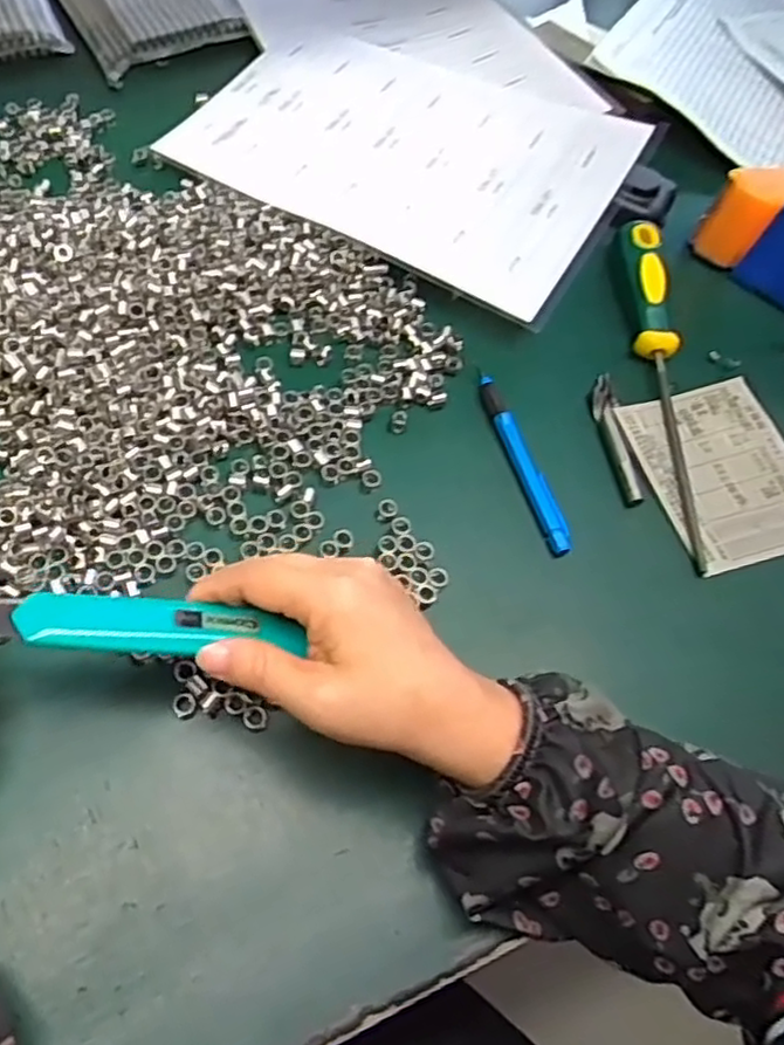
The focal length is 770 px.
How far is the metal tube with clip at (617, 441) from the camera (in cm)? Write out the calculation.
Edge pixels: (596, 379), (635, 506)
True span ≈ 7.8 cm
Span in pixels = √((635 − 596)² + (506 − 379)²) = 133 px
Depth = focal length × true span / span in pixels = 770 × 7.8 / 133 = 45.2 cm
